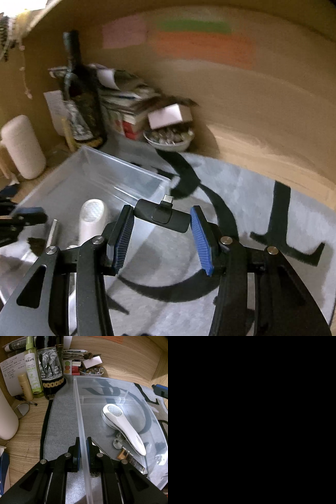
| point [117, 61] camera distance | 34.7cm. |
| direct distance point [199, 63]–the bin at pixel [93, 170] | 29.6cm. |
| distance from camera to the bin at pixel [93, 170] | 26.9cm. |
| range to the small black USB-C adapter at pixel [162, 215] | 11.9cm. |
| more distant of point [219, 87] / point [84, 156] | Point [219, 87]. |
